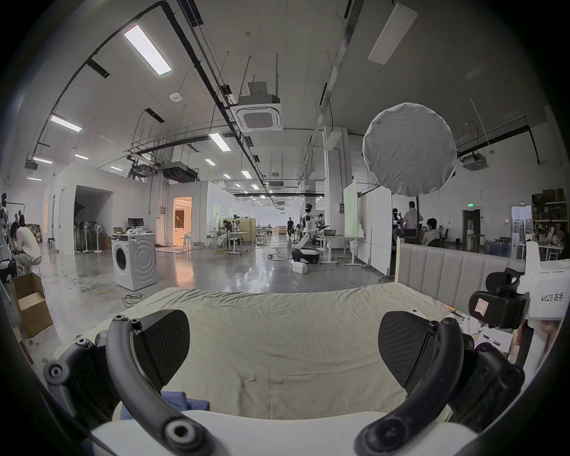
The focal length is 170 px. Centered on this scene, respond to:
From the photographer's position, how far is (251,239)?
7493mm

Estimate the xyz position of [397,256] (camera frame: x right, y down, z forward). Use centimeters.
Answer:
(96.8, 23.5, 123.6)

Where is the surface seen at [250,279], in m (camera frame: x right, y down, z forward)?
(-0.644, 0.939, 2.974)

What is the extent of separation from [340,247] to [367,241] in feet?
7.30

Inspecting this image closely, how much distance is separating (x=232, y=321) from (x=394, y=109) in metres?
1.74

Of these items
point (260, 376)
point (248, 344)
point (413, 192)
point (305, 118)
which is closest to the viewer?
point (260, 376)

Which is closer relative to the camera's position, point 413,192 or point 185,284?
point 413,192

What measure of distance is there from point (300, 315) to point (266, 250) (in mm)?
5517

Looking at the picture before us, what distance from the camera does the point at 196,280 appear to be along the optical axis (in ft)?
9.00

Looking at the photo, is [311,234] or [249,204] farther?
[249,204]

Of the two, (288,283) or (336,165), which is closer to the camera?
(288,283)

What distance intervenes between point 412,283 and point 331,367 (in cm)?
99.7

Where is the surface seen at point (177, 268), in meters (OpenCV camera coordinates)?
(-2.528, 0.939, 3.371)

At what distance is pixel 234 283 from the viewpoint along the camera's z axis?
107.57 inches

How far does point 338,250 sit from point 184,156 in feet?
25.26

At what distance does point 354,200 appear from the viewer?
4.15 metres

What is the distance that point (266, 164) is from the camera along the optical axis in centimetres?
835.4

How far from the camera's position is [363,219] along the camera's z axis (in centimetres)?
402.3

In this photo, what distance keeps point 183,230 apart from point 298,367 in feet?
25.69

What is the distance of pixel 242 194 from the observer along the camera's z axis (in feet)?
25.14

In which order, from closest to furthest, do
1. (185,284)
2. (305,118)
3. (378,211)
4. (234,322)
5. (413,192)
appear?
(234,322), (413,192), (185,284), (378,211), (305,118)

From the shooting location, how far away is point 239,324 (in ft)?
2.43

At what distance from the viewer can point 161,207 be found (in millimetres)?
6283
